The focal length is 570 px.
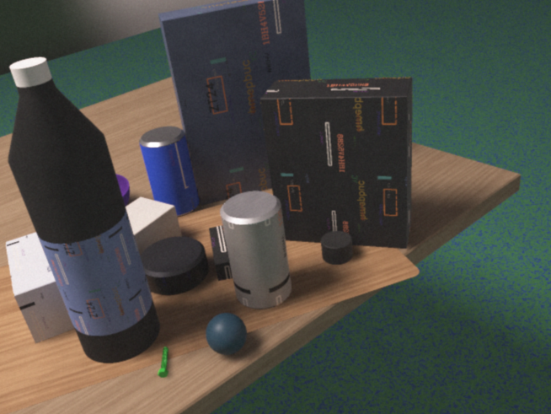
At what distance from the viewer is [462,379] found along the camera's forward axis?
147.4cm

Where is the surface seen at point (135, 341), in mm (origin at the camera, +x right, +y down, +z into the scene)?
(-149, 143, 599)

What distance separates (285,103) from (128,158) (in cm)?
49.1

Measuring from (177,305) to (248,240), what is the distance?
0.464ft

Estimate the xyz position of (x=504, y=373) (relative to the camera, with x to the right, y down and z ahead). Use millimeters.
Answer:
(587, 426, 1476)

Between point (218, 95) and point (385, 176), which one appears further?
point (218, 95)

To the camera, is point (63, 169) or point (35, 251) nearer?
point (63, 169)

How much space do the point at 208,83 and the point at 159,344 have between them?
364 mm

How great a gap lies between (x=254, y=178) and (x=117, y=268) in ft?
1.182

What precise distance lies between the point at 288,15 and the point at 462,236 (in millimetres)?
1432

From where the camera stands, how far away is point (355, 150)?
0.667m

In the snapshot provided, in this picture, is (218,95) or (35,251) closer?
(35,251)

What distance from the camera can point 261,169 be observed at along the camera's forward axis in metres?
0.874

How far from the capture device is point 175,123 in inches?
46.71

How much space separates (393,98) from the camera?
622 mm

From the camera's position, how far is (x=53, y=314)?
63.7 cm

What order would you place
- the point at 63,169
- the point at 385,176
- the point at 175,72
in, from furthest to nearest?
the point at 175,72 → the point at 385,176 → the point at 63,169

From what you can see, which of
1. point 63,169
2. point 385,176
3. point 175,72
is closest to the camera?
point 63,169

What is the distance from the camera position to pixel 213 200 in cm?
87.6

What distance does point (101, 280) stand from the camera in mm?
550

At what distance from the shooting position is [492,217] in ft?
6.863

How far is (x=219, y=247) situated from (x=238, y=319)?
0.506 feet

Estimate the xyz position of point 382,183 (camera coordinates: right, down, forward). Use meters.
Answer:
(0.126, -0.028, 0.679)
